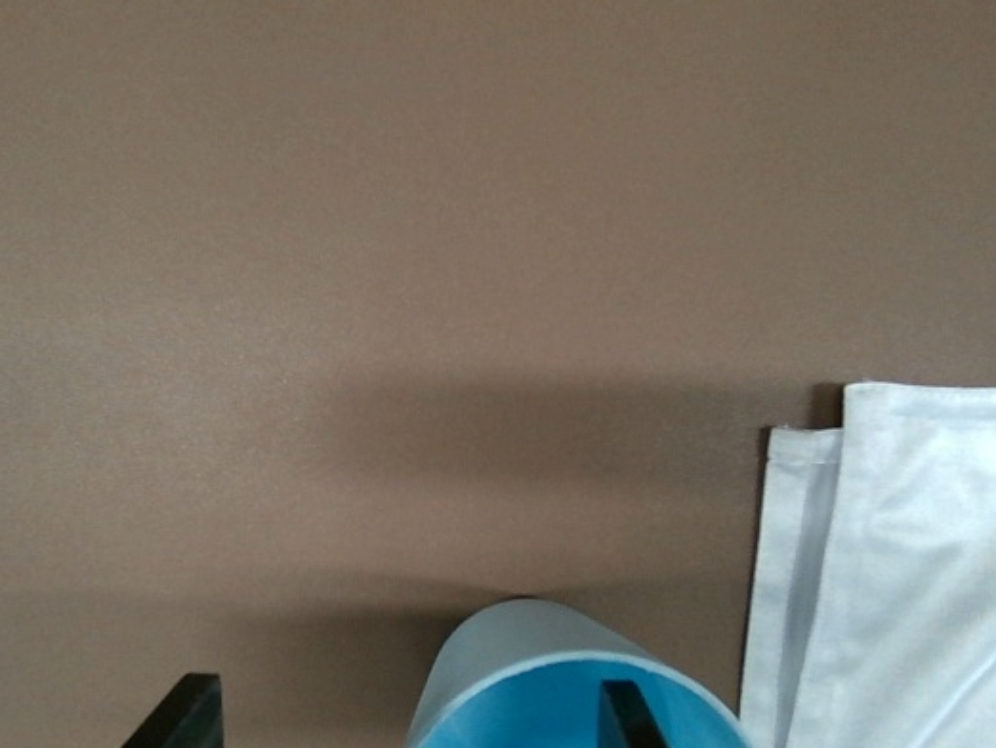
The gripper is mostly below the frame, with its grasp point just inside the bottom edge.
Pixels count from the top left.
Tell me how much farther the gripper must advance to line up with the cloth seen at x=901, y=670.
(A) 7 inches
(B) 4 inches
(C) 2 inches
(D) 1 inch
Answer: C
How far to the left or right of where the gripper is pointing is the cloth?
(A) left 6 inches
(B) right 6 inches
Answer: B
